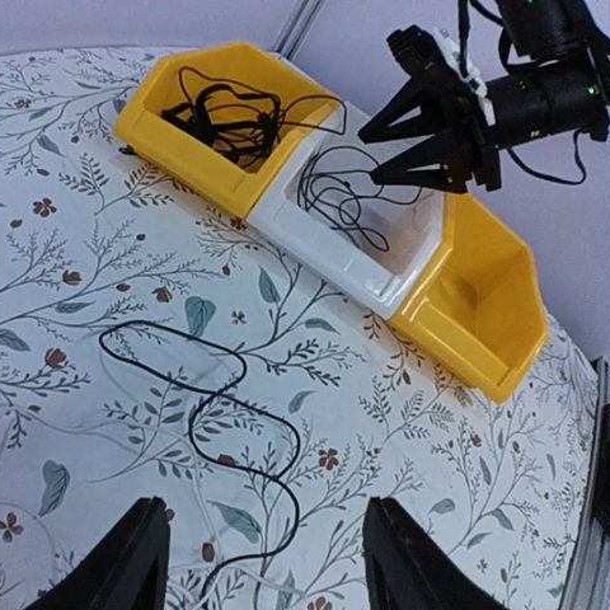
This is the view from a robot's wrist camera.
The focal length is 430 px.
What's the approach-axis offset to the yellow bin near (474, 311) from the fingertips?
Roughly 29.8 cm ahead of the tips.
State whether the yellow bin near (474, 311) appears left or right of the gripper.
Should be right.
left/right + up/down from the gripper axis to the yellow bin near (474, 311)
Go 21.0 cm right and 9.9 cm down.
